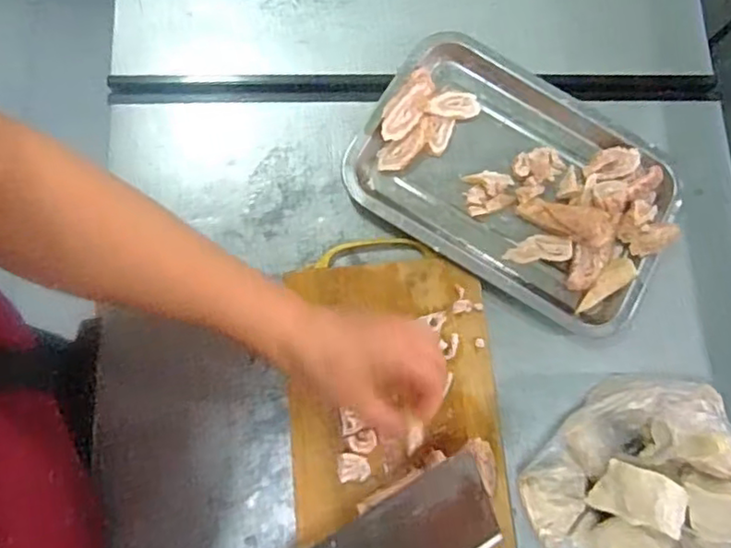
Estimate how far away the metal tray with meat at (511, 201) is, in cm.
61.4
